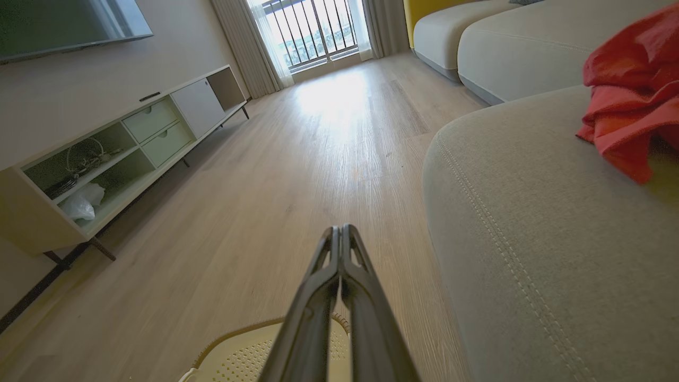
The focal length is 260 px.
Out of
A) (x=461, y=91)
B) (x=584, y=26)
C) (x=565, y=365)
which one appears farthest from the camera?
(x=461, y=91)

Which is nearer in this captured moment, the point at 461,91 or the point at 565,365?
the point at 565,365

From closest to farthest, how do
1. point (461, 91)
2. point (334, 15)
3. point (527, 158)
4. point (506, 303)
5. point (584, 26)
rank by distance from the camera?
1. point (506, 303)
2. point (527, 158)
3. point (584, 26)
4. point (461, 91)
5. point (334, 15)

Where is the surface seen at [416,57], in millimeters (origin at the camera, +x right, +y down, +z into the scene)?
(760, -1297, 2541)

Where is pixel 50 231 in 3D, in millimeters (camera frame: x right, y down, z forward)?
(-1152, 162, 999)

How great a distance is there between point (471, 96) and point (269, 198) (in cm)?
117.2

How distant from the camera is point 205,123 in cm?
186.5

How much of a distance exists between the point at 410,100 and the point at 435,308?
136.3 cm

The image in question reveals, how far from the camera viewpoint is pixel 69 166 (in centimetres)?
117.2

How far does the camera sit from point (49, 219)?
96.4 centimetres

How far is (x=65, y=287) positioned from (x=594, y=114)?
1734 millimetres

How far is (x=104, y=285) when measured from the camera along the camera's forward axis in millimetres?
1004

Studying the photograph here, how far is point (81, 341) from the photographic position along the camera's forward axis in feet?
2.597

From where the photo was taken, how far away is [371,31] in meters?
3.085

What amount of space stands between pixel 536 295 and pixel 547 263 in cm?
2.8

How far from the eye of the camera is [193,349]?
0.645 m

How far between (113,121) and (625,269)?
1706 millimetres

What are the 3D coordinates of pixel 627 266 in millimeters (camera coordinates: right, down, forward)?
(205, 54, 176)

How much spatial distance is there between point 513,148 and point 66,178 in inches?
65.11

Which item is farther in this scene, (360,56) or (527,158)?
(360,56)

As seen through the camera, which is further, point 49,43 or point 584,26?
point 49,43

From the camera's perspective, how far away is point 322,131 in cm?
163.5

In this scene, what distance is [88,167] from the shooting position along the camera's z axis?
1.209 m
